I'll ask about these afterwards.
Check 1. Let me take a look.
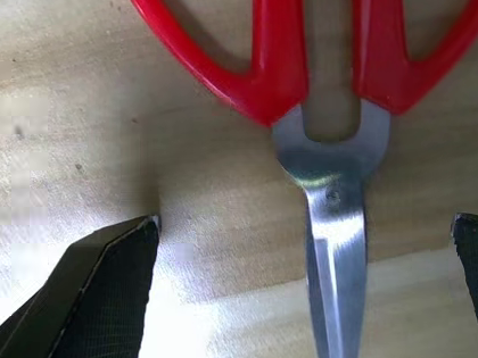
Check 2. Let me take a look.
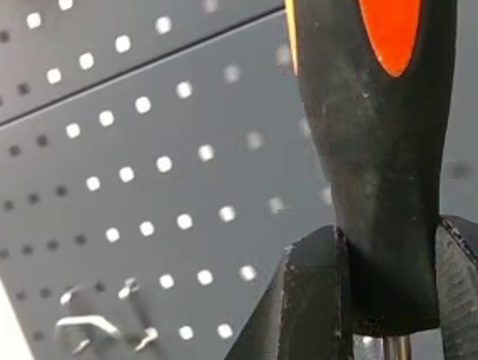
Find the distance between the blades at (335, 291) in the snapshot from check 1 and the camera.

11.0cm

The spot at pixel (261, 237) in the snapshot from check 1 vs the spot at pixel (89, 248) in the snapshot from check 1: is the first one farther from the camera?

yes

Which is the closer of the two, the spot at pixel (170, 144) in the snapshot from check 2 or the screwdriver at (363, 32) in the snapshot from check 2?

the screwdriver at (363, 32) in the snapshot from check 2

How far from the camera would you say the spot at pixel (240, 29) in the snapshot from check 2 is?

25.4cm

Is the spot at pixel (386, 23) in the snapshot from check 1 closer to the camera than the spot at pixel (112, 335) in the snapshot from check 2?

yes

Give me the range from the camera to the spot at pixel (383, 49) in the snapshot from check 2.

8.6cm

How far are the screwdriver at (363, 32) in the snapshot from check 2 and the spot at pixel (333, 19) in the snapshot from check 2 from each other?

0.5cm

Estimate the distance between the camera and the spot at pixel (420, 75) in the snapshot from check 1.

9.8cm

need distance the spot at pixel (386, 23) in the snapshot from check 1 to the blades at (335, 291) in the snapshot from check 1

6.4cm

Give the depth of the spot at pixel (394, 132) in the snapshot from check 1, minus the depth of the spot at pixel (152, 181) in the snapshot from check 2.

-20.6cm

